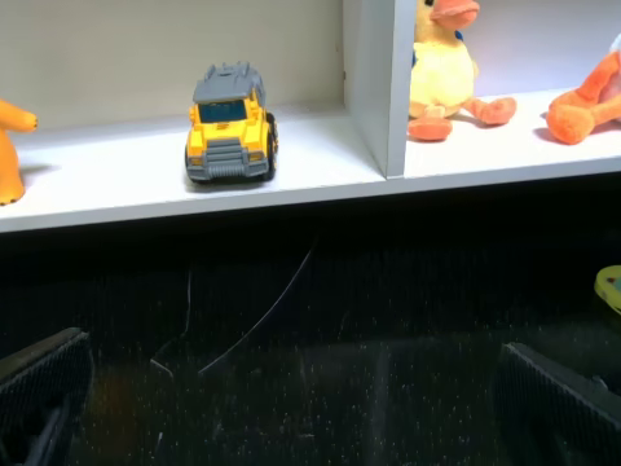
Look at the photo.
Input: closer one? the spot at 462,47 / the spot at 343,44
Options: the spot at 343,44 | the spot at 462,47
Output: the spot at 462,47
Input: For the spot at 180,409 and the spot at 405,185, whose distance to the camera is larger?
Options: the spot at 405,185 | the spot at 180,409
Output: the spot at 405,185
Input: the depth at the spot at 145,174?
Options: 153 mm | 72 mm | 34 mm | 326 mm
Output: 326 mm
Input: Depth estimate for the spot at 377,436, please.
Options: 237 mm | 152 mm
Output: 237 mm
Input: From where this photo was taken, how far away is the spot at 171,273?
Options: 214 mm | 124 mm | 369 mm
Output: 369 mm
